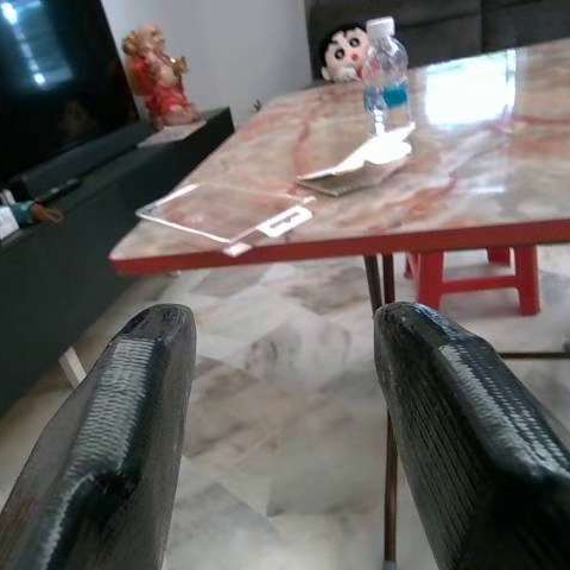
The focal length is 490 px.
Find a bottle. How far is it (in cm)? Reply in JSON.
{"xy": [386, 62], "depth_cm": 57.3}
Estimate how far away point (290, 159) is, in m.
0.644
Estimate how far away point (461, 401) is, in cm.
6.4
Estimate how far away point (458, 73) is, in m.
0.956
